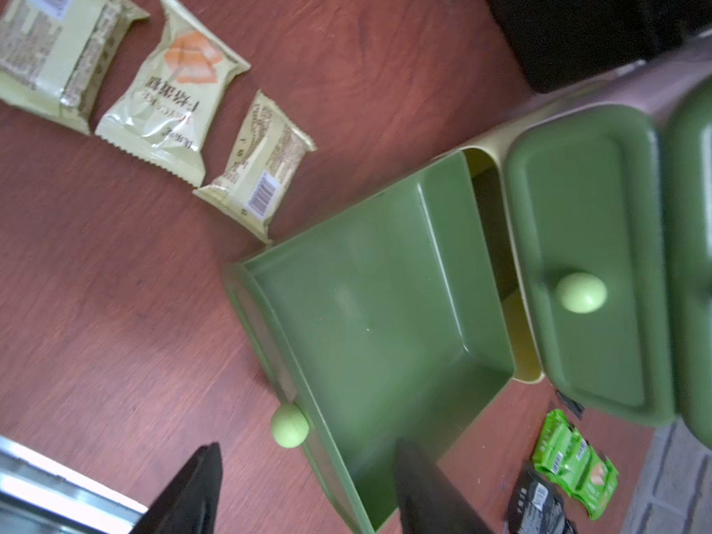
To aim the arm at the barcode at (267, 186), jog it 3 centimeters to the left and 5 centimeters up.
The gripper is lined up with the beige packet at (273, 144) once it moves 2 centimeters to the left and 7 centimeters up.
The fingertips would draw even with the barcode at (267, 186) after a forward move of 14 centimeters.
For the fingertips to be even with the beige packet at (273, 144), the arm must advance 15 centimeters.
